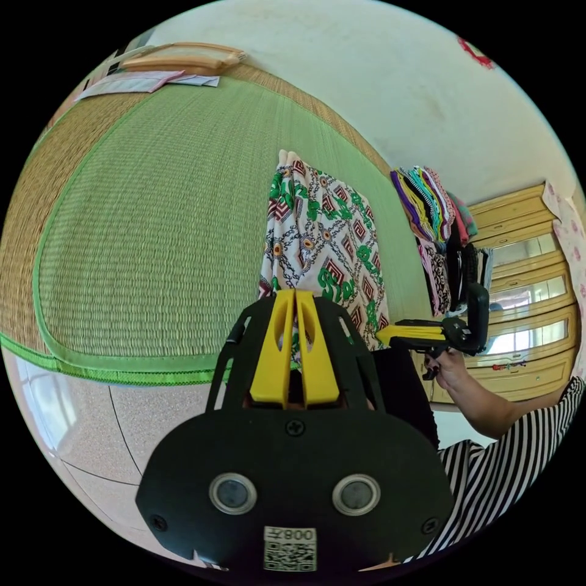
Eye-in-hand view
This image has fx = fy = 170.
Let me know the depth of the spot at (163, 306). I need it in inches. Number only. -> 6.3
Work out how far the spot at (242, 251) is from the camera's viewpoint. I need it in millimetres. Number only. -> 230
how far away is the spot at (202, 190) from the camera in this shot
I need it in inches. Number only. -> 8.1
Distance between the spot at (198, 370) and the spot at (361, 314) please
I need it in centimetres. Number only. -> 29.3
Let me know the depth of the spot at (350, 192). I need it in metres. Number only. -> 0.410
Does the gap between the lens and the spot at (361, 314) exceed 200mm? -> yes
